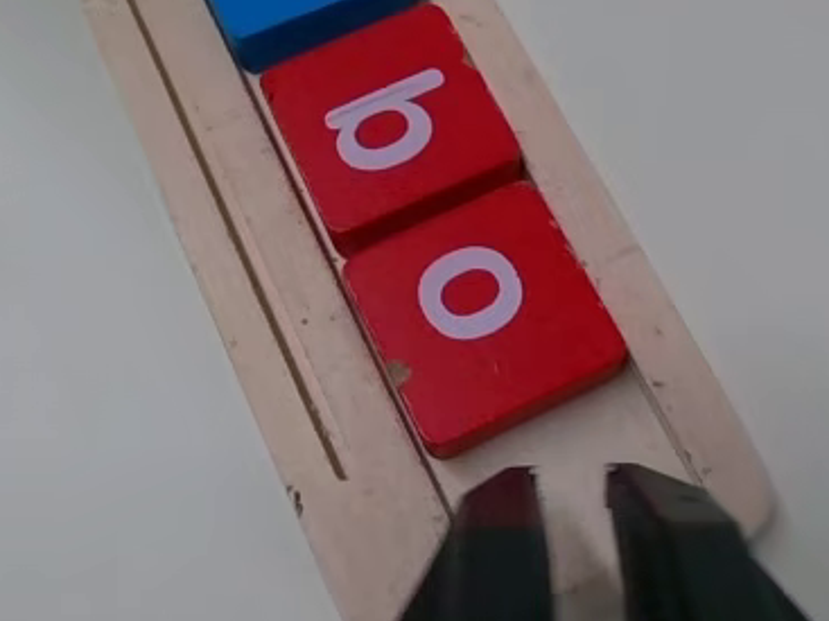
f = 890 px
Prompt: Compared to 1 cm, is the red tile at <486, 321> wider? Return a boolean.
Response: true

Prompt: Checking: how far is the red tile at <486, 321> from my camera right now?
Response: Its depth is about 4.8 in.

